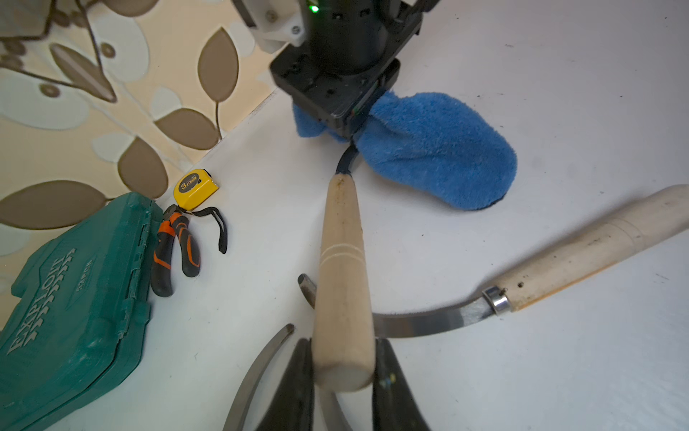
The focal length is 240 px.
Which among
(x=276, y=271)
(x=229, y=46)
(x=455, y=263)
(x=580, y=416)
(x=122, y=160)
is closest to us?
(x=580, y=416)

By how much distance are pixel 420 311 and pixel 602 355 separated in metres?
0.101

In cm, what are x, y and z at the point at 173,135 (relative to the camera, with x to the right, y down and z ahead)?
(-30.8, -13.4, 43.6)

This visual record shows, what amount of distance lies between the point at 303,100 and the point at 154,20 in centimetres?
37.8

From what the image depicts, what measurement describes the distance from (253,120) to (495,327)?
46.8 centimetres

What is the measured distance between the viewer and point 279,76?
0.180m

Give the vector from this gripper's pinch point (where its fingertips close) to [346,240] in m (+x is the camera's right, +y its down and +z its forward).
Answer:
(0.002, -0.037, 0.036)

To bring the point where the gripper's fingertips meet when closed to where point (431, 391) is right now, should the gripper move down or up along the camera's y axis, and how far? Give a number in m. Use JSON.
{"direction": "down", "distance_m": 0.056}

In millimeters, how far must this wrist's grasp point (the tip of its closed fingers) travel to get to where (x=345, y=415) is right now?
104

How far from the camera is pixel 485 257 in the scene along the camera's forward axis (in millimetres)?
186

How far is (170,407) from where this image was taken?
0.692 ft

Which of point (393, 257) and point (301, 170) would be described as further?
point (301, 170)

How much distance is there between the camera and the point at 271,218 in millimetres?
295

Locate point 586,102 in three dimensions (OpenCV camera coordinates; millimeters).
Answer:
(230, -99, 226)

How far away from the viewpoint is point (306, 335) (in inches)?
8.00

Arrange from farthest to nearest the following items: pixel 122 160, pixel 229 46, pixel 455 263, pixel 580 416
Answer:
pixel 229 46, pixel 122 160, pixel 455 263, pixel 580 416

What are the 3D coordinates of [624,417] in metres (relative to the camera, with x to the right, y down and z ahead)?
(0.144, 0.097, 0.122)

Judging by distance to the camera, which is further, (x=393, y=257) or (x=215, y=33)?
(x=215, y=33)

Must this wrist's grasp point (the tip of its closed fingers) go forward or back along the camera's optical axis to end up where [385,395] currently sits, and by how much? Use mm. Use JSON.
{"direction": "back", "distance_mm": 28}

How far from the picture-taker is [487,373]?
15.0cm

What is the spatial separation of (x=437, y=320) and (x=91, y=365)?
11.70 inches

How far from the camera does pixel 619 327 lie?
14.0cm

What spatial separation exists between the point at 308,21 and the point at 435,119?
10.6 centimetres

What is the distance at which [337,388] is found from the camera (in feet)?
0.256

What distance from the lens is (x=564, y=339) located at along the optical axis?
14.6 cm

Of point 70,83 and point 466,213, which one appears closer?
point 466,213

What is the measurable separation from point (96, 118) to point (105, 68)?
0.070 meters
